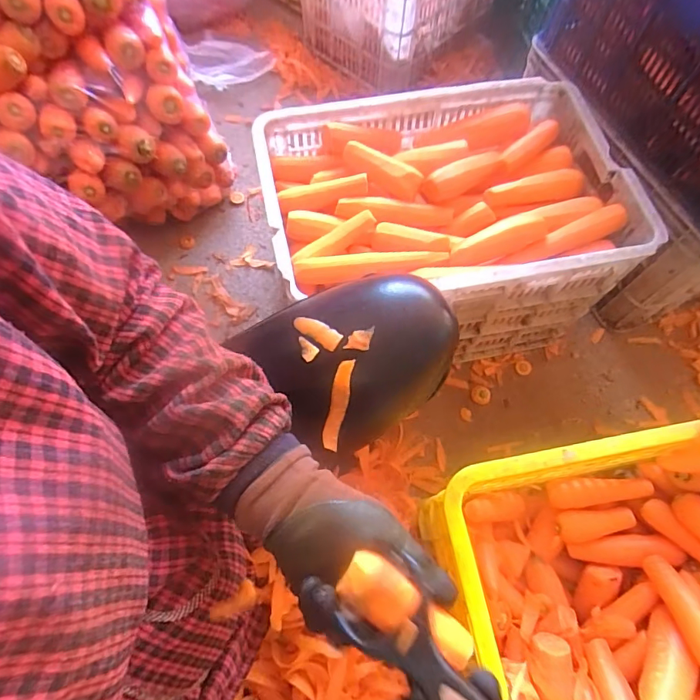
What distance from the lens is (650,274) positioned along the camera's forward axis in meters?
0.774

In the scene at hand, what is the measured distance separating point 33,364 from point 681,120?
843mm

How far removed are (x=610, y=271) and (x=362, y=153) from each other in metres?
0.407

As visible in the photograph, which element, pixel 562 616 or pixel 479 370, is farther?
pixel 479 370

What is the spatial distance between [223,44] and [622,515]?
1.358m

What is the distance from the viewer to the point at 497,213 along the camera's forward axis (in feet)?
2.380

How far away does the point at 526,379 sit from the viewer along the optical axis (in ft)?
2.819

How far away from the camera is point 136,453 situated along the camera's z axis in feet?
1.030

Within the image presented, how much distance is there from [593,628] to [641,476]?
0.215 metres

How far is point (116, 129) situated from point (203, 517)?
0.558 m

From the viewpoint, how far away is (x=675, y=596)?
0.548m

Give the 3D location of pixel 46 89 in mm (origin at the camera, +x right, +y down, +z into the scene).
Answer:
(-402, -346, 605)

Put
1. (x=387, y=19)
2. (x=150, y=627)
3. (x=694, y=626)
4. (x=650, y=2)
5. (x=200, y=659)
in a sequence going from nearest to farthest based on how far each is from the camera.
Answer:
(x=150, y=627) → (x=200, y=659) → (x=694, y=626) → (x=650, y=2) → (x=387, y=19)

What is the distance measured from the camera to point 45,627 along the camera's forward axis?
18.4cm

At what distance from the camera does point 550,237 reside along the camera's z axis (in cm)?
68.2

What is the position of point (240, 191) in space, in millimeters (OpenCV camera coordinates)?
(-240, -348, 1004)

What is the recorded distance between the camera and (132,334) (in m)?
0.305

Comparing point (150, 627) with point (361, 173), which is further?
point (361, 173)

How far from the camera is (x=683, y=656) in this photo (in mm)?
518

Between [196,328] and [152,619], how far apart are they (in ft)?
0.671

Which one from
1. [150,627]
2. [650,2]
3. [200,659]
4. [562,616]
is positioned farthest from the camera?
[650,2]

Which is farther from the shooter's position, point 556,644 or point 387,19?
point 387,19

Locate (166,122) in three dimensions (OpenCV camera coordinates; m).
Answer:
(-0.274, -0.339, 0.679)
